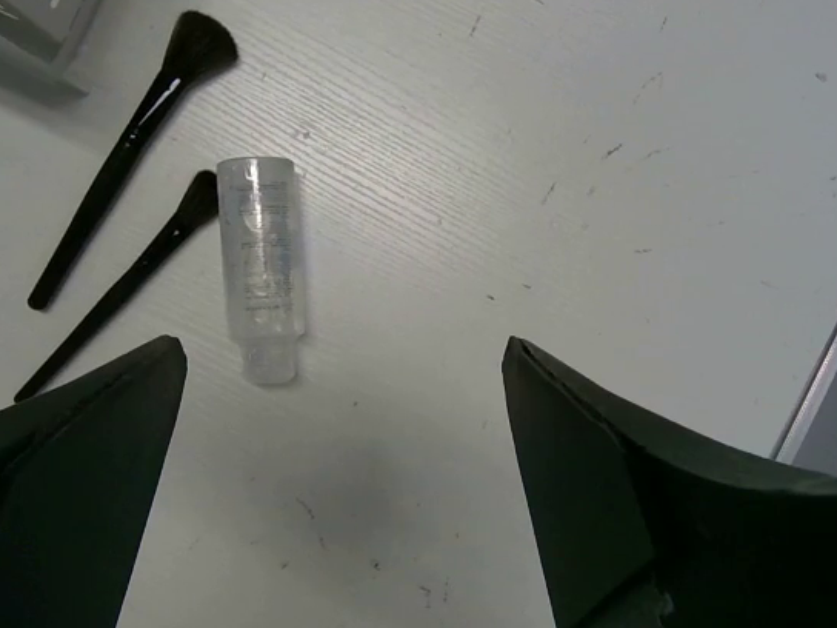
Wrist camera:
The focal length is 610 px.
How far off is the white bottle from whoever took this picture? A rough figure will do.
Answer:
Around 12 inches
So how long's the white bottle? A rough figure will do.
Answer:
Around 5 inches
